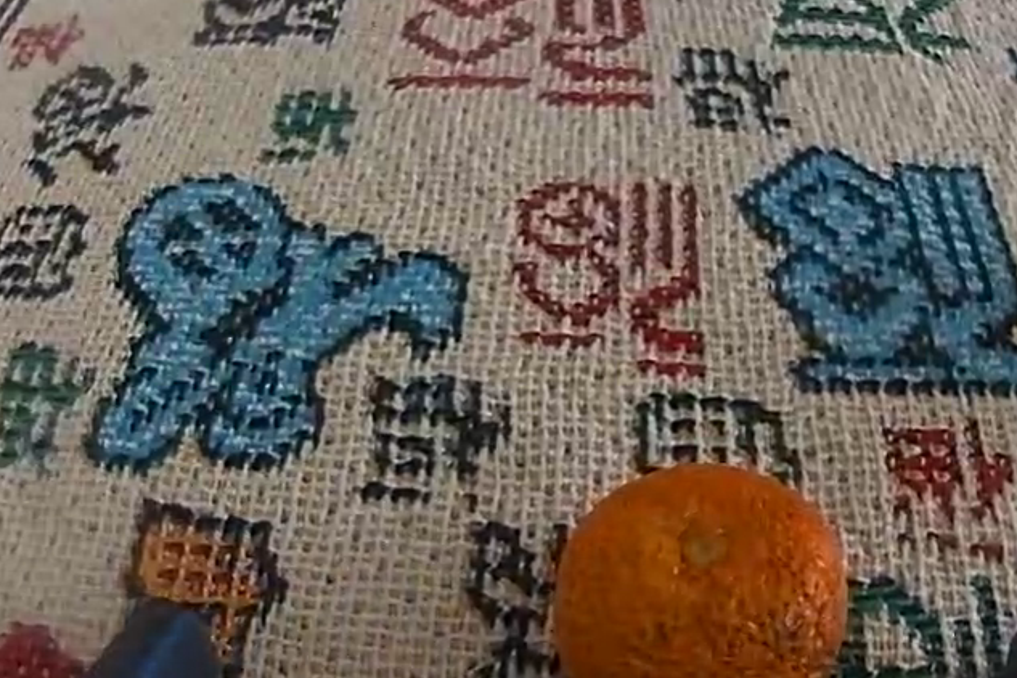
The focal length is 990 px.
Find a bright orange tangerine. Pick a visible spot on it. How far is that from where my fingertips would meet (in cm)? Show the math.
Where the fingertips would meet: pixel (602, 603), depth ≈ 13.1 cm
Bright orange tangerine: pixel (701, 588), depth ≈ 9.6 cm
Ahead = object depth - fingertip depth = 9.6 - 13.1 = -3.5 cm
Right of the fingertips ≈ 1.0 cm
Down from the fingertips ≈ -1.1 cm
Total distance = √(ahead² + right² + down²) = √((-3.5)² + 1.0² + (-1.1)²) = 3.8 cm
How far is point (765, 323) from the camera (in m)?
0.145
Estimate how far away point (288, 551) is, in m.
0.122
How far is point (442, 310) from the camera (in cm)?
14.6
